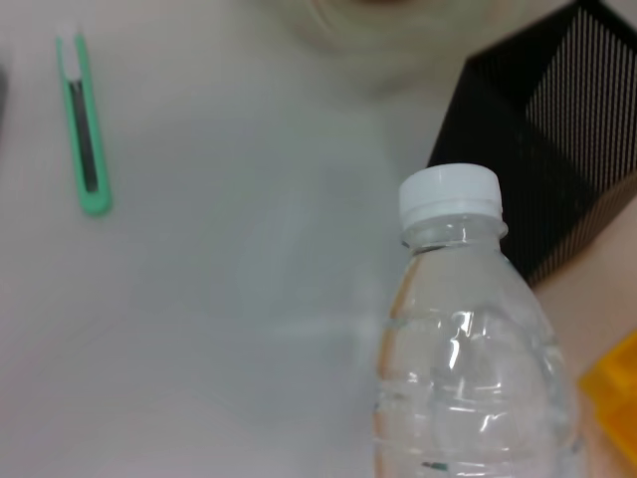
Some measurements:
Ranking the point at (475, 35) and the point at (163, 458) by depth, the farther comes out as the point at (475, 35).
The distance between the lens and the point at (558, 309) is 12.2 inches.
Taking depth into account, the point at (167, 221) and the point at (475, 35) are 9.0 inches apart.
